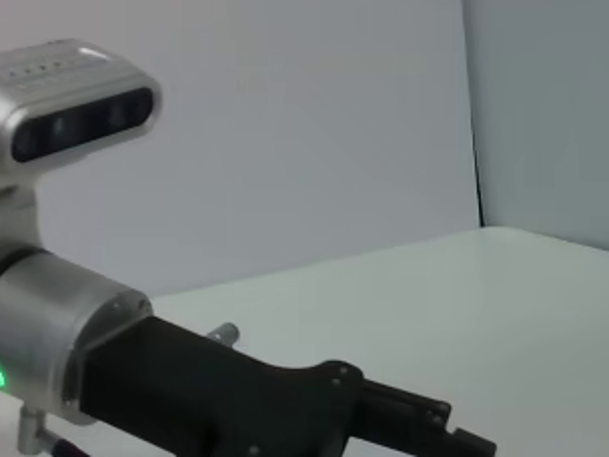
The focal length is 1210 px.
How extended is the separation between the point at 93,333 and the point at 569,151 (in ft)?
1.712

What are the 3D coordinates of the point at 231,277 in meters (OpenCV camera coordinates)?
(-0.054, 0.037, 0.916)

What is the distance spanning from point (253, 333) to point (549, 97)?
0.299 meters

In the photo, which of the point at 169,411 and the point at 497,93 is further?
the point at 497,93

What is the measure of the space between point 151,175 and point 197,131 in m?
0.046

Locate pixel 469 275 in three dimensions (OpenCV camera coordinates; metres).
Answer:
(0.118, 0.033, 0.859)

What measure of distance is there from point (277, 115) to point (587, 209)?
24.1 cm

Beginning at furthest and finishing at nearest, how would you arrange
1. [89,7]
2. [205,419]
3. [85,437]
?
[89,7] → [85,437] → [205,419]

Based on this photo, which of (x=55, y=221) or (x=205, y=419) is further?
(x=55, y=221)

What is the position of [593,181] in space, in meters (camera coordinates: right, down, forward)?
(0.213, -0.035, 0.879)

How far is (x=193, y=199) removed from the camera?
895 mm

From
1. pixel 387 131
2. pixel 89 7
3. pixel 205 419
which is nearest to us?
pixel 205 419

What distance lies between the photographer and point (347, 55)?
925mm

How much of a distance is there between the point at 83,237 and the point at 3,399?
186 mm

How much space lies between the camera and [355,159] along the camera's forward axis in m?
0.943

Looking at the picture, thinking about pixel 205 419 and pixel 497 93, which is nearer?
pixel 205 419

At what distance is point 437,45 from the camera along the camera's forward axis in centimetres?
95.6

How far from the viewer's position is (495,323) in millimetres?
735

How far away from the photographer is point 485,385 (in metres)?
0.627

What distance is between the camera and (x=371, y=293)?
0.839m

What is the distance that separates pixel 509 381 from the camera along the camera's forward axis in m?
0.630

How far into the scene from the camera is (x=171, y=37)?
0.870m

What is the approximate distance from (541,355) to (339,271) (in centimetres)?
27.5
